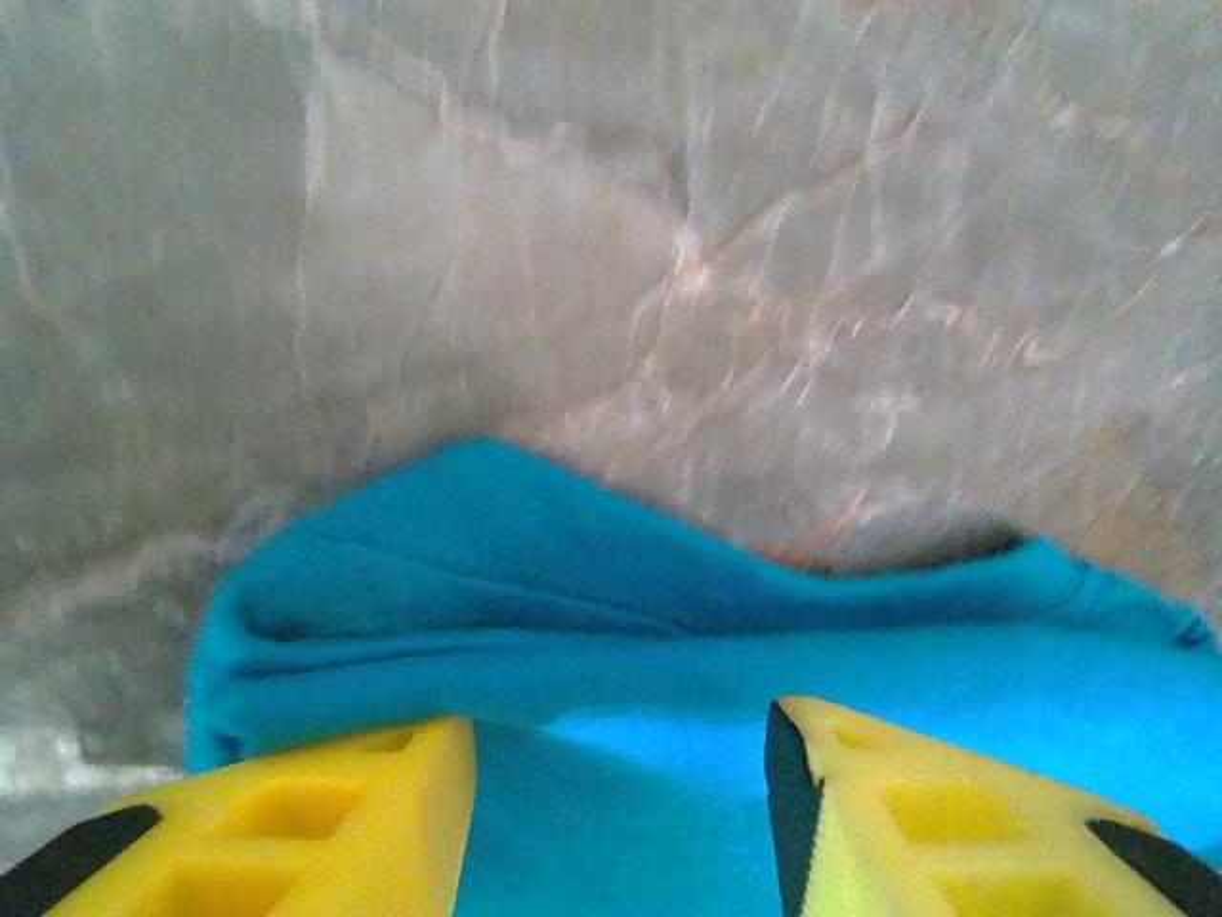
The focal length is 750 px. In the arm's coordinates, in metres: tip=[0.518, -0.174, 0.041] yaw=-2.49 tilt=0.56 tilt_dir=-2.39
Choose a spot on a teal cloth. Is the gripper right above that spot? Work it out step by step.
Teal cloth: at (631, 612)
Going straight down, the gripper lands at: (583, 706)
Gap right in the picture ≈ 0.013 m
Gap up in the picture ≈ 0.005 m
Picture right, in the arm's axes = (cos(yaw), sin(yaw)) = (cos(-2.49), sin(-2.49)) = (-0.795, -0.606)
Picture up, in the arm's axes = (-sin(yaw), cos(yaw)) = (0.606, -0.795)
Move = gap right * picture right + gap up * picture up = 0.013 * (-0.795, -0.606) + 0.005 * (0.606, -0.795) = (-0.007, -0.012) m
New position = tip + move = (0.518, -0.174) + (-0.007, -0.012) = (0.511, -0.186) m
Length of the move = sqrt((-0.007)^2 + (-0.012)^2) = 0.014 m
Lined up (within 0.02 m)? 0.014 < 0.02, so yes
